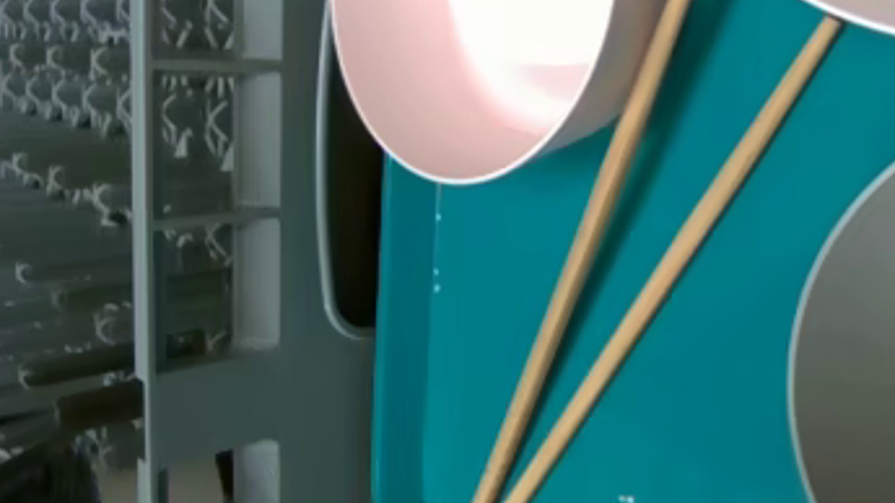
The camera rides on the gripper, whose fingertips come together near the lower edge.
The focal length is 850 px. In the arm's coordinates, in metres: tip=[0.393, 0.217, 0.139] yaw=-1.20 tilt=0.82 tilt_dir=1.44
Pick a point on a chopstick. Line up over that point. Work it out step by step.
Chopstick: at (693, 232)
Where the gripper would land: (850, 322)
Offset right in the picture ≈ -0.057 m
Offset up in the picture ≈ 0.009 m
Picture right, in the arm's axes = (cos(yaw), sin(yaw)) = (cos(-1.20), sin(-1.20)) = (0.362, -0.932)
Picture up, in the arm's axes = (-sin(yaw), cos(yaw)) = (0.932, 0.362)
Move = offset right × picture right + offset up × picture up = -0.057 × (0.362, -0.932) + 0.009 × (0.932, 0.362) = (-0.012, 0.056) m
New position = tip + move = (0.393, 0.217) + (-0.012, 0.056) = (0.381, 0.273) m
Distance to move = √((-0.012)² + 0.056²) = 0.057 m
Already lined up (within 0.02 m)? 0.057 ≥ 0.02, so no
